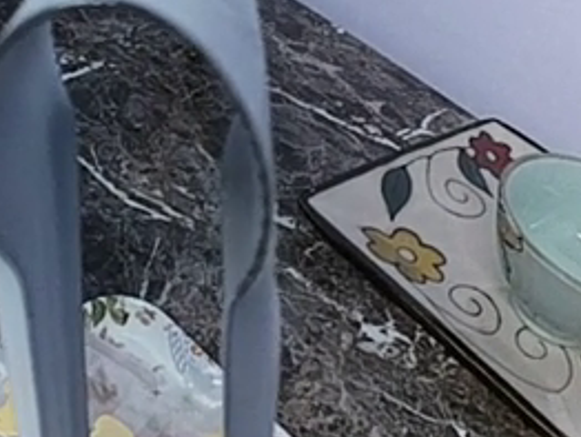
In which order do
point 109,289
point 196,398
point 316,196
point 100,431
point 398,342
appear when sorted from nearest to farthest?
point 100,431, point 196,398, point 109,289, point 398,342, point 316,196

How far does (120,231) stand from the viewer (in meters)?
0.380

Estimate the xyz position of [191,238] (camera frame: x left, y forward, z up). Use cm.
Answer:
(5.1, 39.2, -1.0)

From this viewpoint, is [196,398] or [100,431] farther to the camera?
[196,398]

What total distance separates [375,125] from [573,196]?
0.164 metres

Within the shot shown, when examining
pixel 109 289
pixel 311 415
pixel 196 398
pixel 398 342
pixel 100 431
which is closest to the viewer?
pixel 100 431

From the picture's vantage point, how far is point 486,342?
371mm

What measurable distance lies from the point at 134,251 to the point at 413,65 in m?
0.359

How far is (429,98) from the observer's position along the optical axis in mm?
584

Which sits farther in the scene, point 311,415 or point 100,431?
point 311,415

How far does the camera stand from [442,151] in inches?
19.37

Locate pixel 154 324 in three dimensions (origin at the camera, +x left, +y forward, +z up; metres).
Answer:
(0.058, 0.324, -0.046)

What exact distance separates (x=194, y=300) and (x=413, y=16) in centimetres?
37.2

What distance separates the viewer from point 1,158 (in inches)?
2.25

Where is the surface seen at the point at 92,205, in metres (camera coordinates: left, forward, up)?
(0.104, 0.390, 0.006)

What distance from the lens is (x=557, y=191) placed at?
0.409 meters

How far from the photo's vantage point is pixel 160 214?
15.75 inches

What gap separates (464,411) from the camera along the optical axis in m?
0.351

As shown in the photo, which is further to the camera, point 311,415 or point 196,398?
point 311,415

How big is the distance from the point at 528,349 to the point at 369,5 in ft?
1.241

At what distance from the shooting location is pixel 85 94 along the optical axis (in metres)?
0.466

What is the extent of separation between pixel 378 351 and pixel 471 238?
11.0cm

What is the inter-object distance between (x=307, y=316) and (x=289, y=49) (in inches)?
11.05
